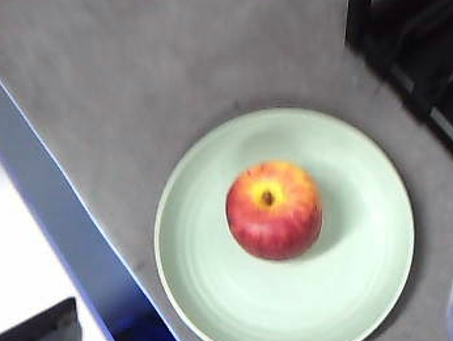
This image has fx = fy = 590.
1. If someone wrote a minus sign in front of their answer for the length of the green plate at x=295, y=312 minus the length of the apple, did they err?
yes
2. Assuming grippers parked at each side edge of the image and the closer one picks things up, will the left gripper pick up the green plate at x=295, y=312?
no
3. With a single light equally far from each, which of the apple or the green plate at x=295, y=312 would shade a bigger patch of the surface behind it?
the green plate
